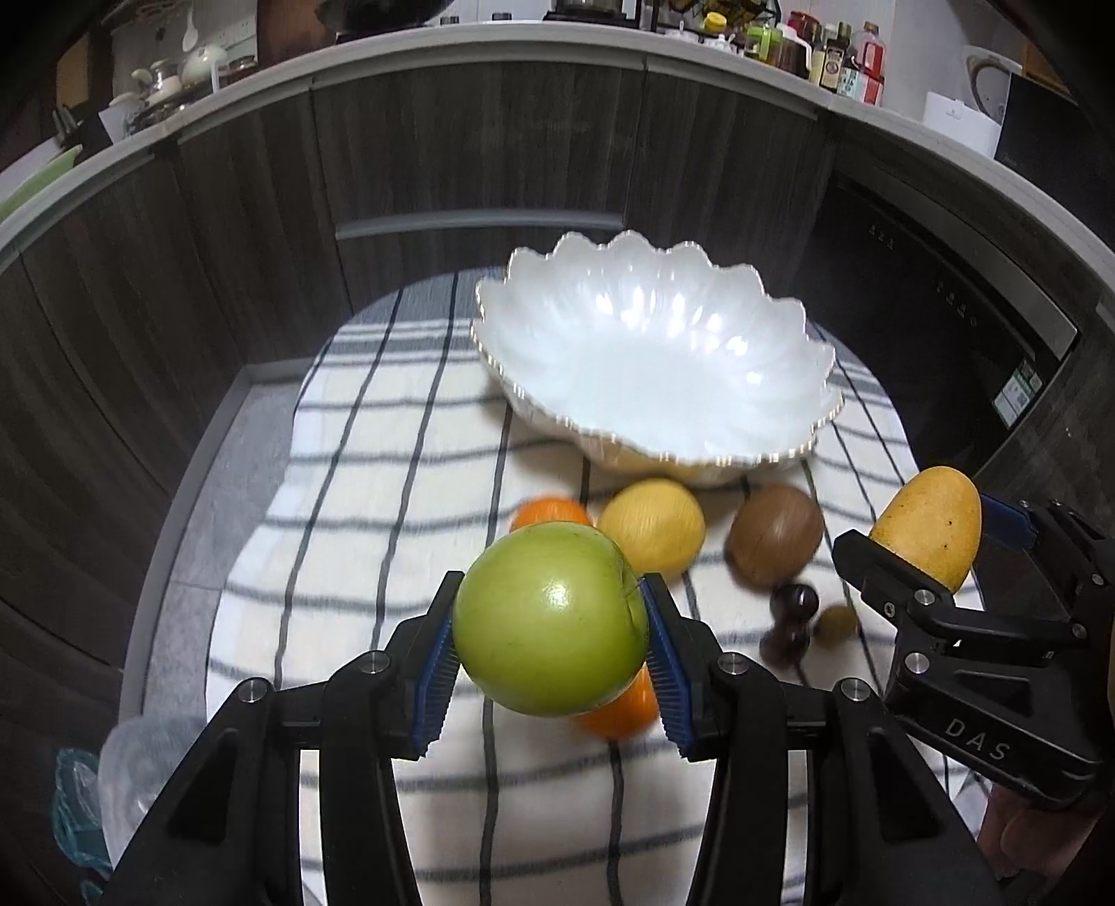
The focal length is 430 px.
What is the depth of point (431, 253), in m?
0.765
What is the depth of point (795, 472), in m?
0.297
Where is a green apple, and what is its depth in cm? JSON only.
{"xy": [548, 611], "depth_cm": 7.9}
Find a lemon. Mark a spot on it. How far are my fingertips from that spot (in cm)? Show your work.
Where the fingertips would meet: at (552, 585), depth ≈ 13.1 cm
Lemon: at (656, 520), depth ≈ 21.1 cm
Ahead = object depth − fingertip depth = 21.1 − 13.1 = 8.0 cm
Right of the fingertips ≈ 5.2 cm
Down from the fingertips ≈ -1.1 cm
Straight-line distance = √(ahead² + right² + down²) = √(8.0² + 5.2² + (-1.1)²) = 9.6 cm
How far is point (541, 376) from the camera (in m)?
0.327
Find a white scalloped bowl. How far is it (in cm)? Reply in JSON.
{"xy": [640, 353], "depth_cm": 35.9}
